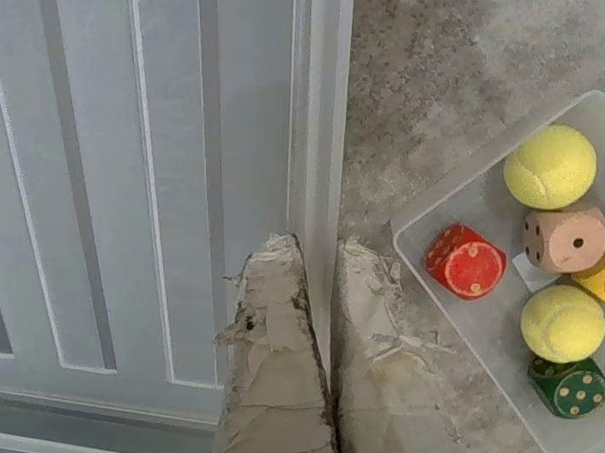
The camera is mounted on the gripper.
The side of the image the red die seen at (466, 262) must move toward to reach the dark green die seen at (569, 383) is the right.
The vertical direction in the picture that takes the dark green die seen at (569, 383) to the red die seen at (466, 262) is up.
